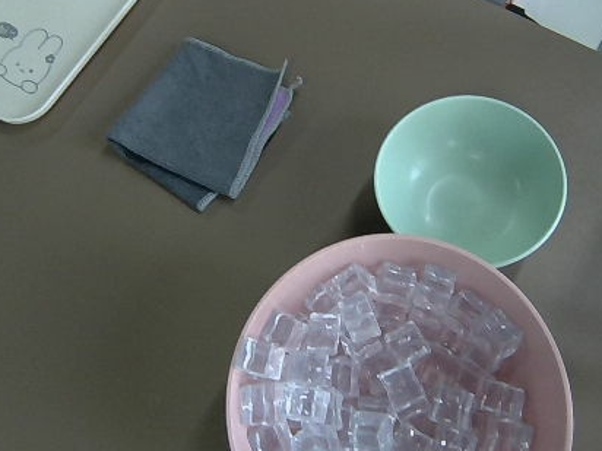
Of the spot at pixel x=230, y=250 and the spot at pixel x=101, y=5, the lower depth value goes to the spot at pixel x=230, y=250.
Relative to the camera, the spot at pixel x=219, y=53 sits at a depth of 59.7 centimeters.
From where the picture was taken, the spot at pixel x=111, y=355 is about 52.8 centimeters away.
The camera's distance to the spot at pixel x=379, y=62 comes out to 58.8 centimeters.
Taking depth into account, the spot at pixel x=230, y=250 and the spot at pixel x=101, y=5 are 29.0 centimeters apart.
